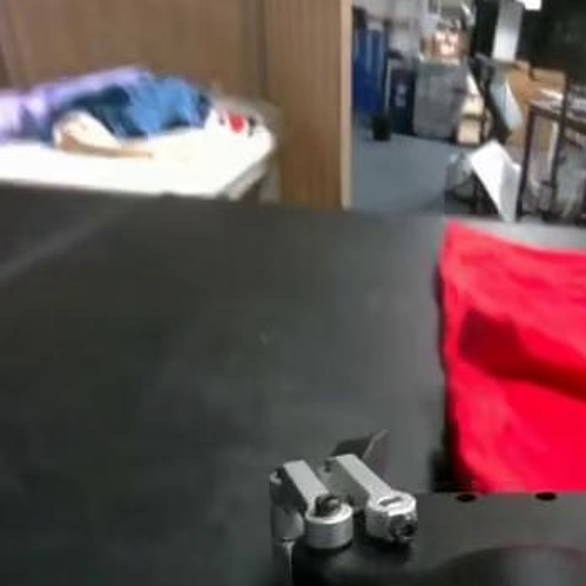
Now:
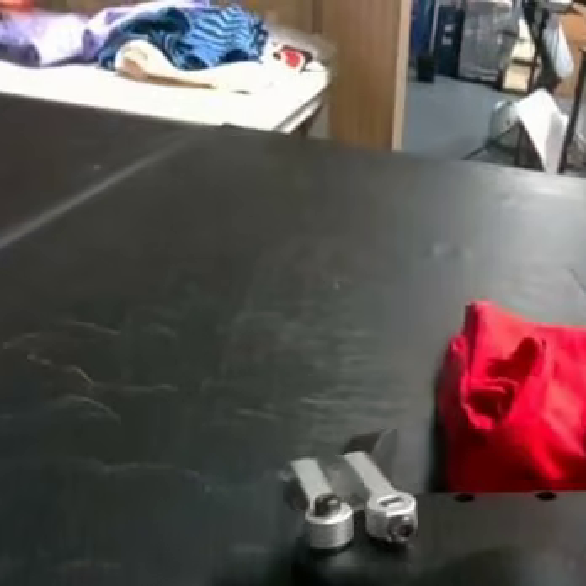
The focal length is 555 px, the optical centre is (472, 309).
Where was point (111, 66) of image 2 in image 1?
[51, 142]
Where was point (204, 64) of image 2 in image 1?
[145, 135]
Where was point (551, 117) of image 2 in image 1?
[504, 166]
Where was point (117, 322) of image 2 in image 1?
[34, 394]
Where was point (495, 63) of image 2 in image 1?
[448, 119]
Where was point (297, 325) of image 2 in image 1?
[224, 384]
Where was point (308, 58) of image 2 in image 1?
[253, 122]
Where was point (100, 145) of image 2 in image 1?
[32, 219]
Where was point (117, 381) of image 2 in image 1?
[29, 453]
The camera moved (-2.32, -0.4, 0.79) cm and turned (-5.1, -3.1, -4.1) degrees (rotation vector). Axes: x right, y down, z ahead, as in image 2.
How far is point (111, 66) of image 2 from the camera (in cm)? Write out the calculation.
In image 1: (51, 142)
Lens distortion: too large to triangulate
Estimated depth ≈ 69.0 cm
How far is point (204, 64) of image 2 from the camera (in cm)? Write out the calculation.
In image 1: (145, 135)
Lens distortion: small
Corrected for the turn = (145, 135) rotated by (5.1, 3.1, 4.1) degrees = (189, 63)
Parallax in x = 189 - 204 = -15 px
Pixels from centre = 189 - 472 = -283 px
Depth = (focal length · move right - pixels from centre · move ahead) / parallax = (555 · (-2.32) - (-283) · 0.79) / (-15) = (-1287.6 - (-223.57)) / (-15) = -1064.03 / (-15) = 70.9 cm
